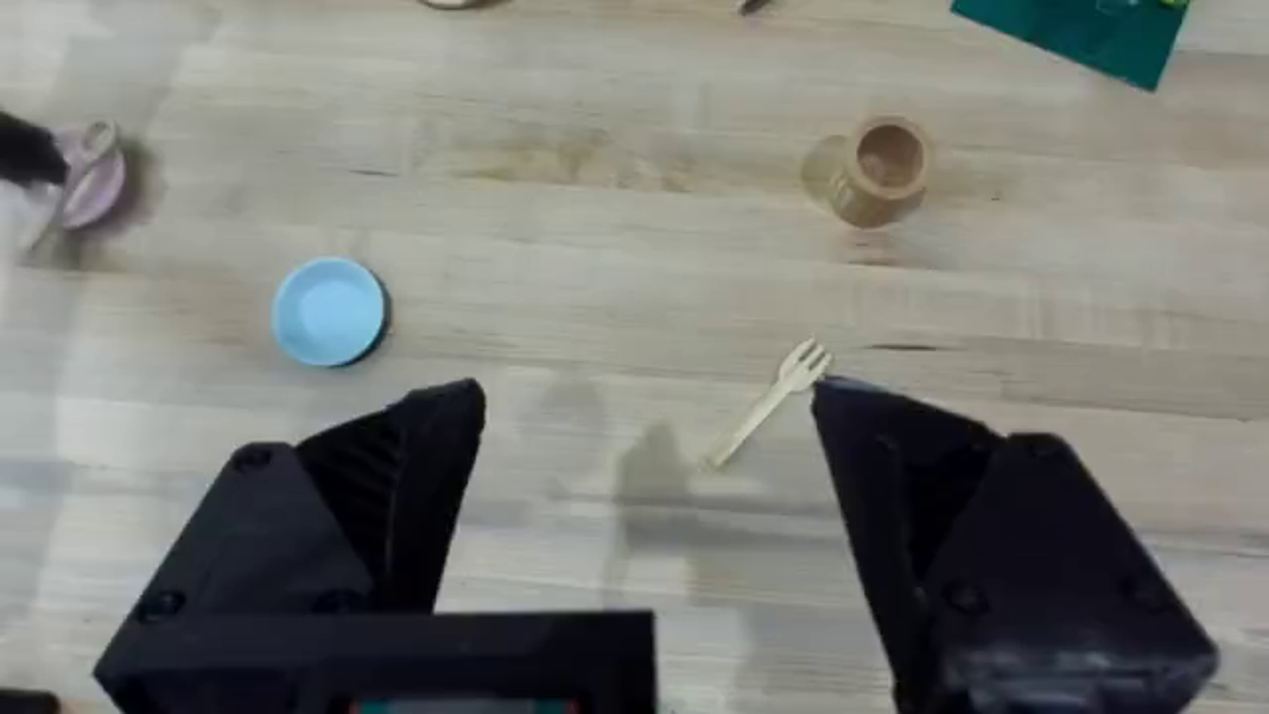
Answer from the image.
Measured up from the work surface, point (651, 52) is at 0 mm.
